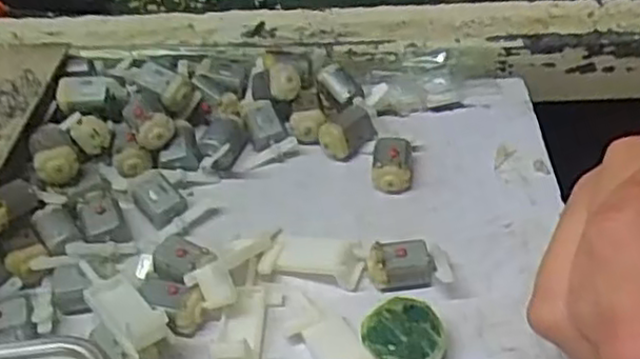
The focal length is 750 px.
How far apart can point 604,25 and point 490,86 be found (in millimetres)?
86

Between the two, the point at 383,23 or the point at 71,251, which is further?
the point at 383,23

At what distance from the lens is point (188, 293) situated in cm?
31.5

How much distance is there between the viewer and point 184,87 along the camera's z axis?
39.1cm

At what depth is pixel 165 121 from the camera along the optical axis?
0.373 m

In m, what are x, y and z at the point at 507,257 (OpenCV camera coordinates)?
(0.087, 0.036, 0.343)

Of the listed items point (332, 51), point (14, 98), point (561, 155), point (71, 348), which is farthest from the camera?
point (561, 155)

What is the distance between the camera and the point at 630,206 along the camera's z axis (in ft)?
0.587

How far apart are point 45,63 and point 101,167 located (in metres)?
0.071

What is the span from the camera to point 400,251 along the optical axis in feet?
1.076

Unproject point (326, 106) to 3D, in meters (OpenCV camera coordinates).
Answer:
(0.004, -0.040, 0.418)

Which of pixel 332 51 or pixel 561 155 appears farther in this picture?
pixel 561 155

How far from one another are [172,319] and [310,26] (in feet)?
0.695

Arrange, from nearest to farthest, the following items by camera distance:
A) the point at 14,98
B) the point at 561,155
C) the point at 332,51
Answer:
the point at 14,98 → the point at 332,51 → the point at 561,155

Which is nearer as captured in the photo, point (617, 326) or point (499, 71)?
point (617, 326)

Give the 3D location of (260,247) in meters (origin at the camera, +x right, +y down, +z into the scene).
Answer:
(-0.027, 0.031, 0.337)

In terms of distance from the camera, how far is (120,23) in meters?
0.456

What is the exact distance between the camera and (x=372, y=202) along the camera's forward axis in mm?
371

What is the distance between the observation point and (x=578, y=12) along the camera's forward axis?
18.16 inches

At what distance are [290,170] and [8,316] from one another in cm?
15.1

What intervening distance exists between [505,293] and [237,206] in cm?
13.7

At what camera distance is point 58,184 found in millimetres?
361

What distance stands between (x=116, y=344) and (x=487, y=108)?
236 millimetres
